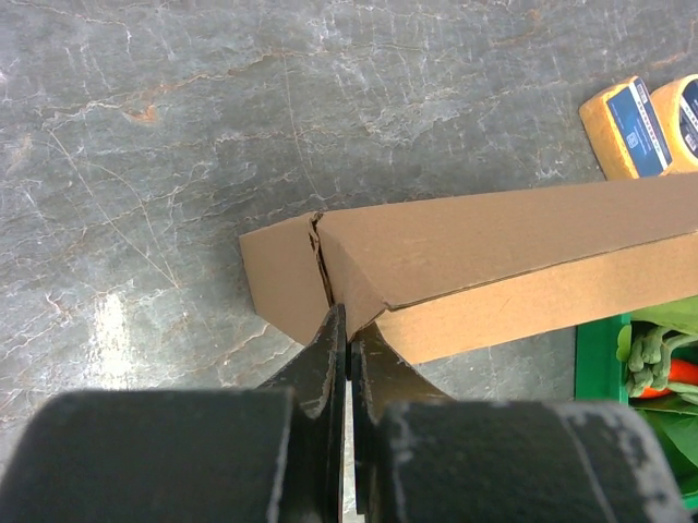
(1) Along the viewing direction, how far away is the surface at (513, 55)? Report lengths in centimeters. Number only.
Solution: 42.1
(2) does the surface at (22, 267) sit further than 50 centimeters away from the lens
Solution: No
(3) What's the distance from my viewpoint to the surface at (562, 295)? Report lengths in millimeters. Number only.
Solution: 180
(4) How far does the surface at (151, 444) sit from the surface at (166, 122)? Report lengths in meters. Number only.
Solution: 0.313
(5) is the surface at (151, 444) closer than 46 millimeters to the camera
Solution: Yes
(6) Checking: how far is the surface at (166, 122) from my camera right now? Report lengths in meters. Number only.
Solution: 0.298
